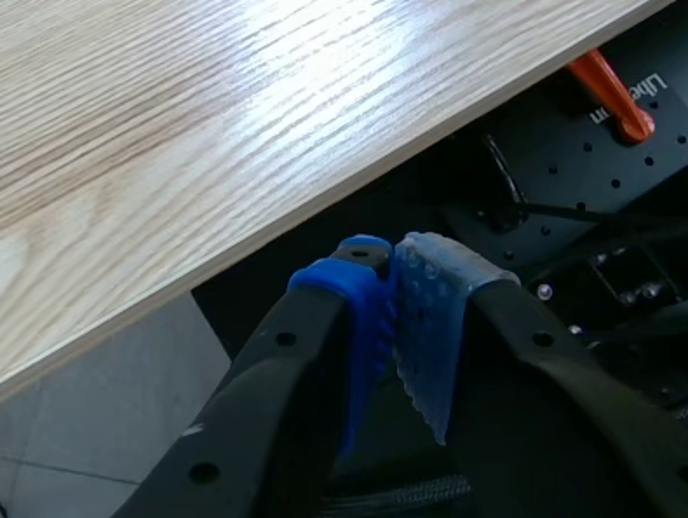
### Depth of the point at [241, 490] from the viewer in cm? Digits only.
6.5

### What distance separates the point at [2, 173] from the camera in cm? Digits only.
19.1

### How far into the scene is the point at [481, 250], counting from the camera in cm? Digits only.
43.5

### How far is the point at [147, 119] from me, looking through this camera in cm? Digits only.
19.9

